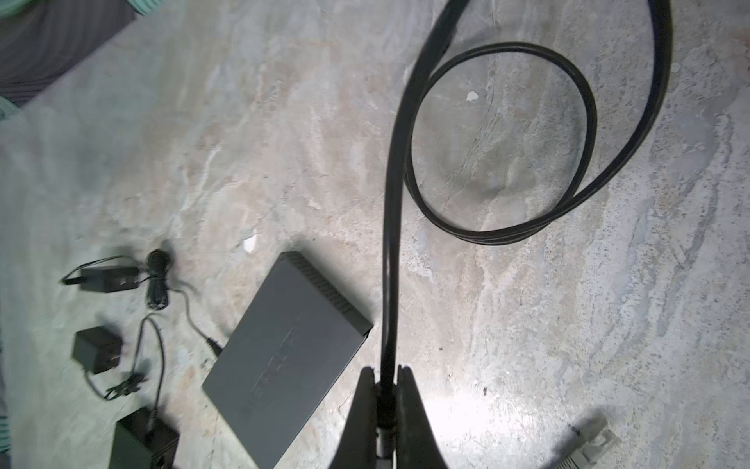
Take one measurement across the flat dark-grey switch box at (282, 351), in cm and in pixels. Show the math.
Real span: about 16.1 cm
Edges: (230, 426), (331, 284)
Span in the image = sqrt((331 - 230)^2 + (426 - 284)^2) = 174 px
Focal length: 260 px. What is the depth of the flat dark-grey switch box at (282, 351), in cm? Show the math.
Depth = focal length * real span / span in the image = 260 * 16.1 / 174 = 24.1 cm
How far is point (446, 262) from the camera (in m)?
0.212
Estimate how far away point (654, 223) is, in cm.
17.0
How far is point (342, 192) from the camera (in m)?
0.242
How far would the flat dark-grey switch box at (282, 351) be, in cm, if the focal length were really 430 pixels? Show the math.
Depth = focal length * real span / span in the image = 430 * 16.1 / 174 = 39.8 cm
